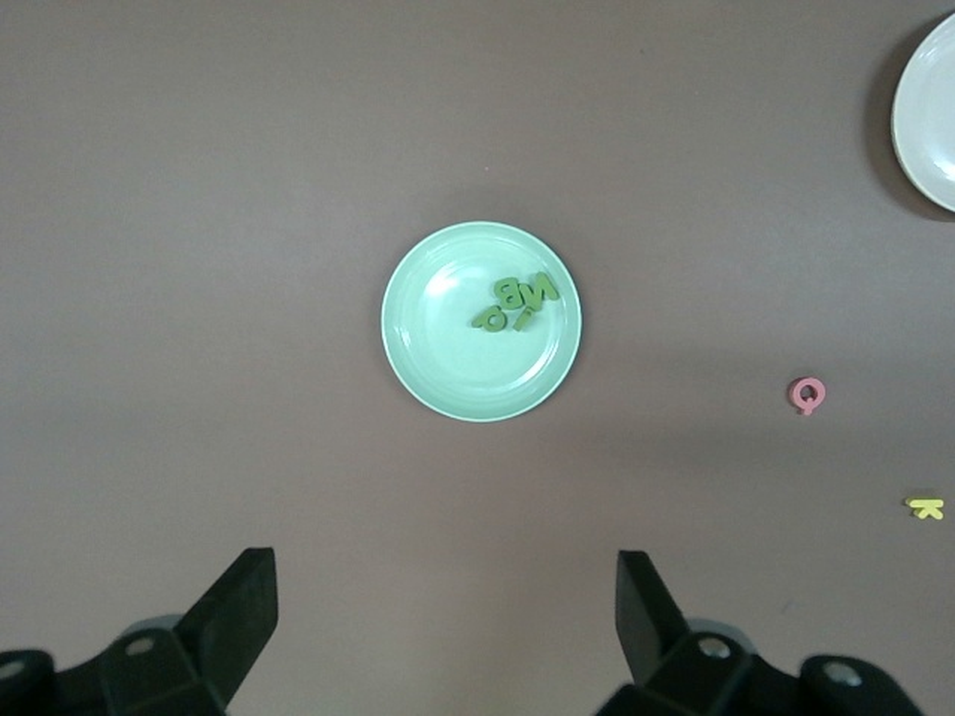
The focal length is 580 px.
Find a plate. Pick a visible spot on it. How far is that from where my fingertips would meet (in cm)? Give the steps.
Where the fingertips would meet: pixel (445, 583), depth ≈ 16.4 cm
Plate: pixel (433, 373), depth ≈ 60.3 cm
Ahead = object depth − fingertip depth = 60.3 − 16.4 = 43.9 cm
Right of the fingertips ≈ -4.0 cm
Down from the fingertips ≈ -5.3 cm
Straight-line distance = √(ahead² + right² + down²) = √(43.9² + (-4.0)² + (-5.3)²) = 44.4 cm
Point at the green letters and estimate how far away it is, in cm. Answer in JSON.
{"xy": [518, 302], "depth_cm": 58.6}
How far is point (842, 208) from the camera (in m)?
0.57
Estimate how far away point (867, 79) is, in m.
0.56
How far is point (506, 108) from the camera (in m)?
0.57
